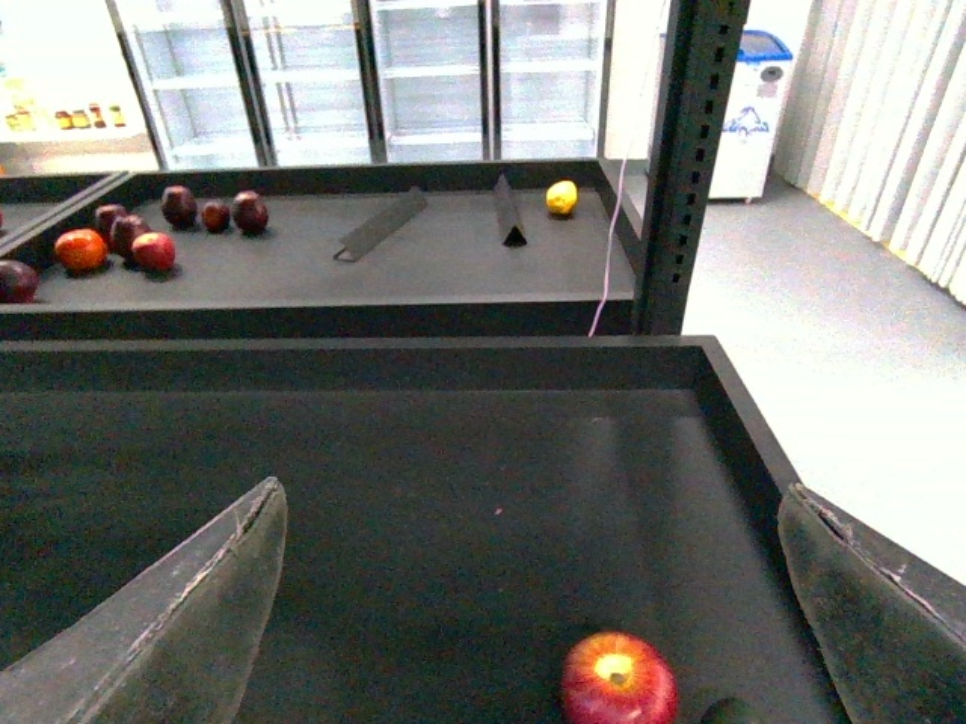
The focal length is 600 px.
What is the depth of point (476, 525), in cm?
62.0
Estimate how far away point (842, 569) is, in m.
0.084
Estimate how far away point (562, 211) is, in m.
1.333
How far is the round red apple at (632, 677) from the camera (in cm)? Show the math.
Real size: about 7.7 cm
Opposite edges: (563, 677), (673, 677)
Size in pixels = 673 - 563 = 110 px
Depth = focal length * real size / size in pixels = 600 * 7.7 / 110 = 42.0 cm
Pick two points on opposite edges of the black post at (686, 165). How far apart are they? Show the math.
Real size: about 7.0 cm
Opposite edges: (651, 161), (713, 169)
Size in pixels = sqrt((713 - 651)^2 + (169 - 161)^2) = 63 px
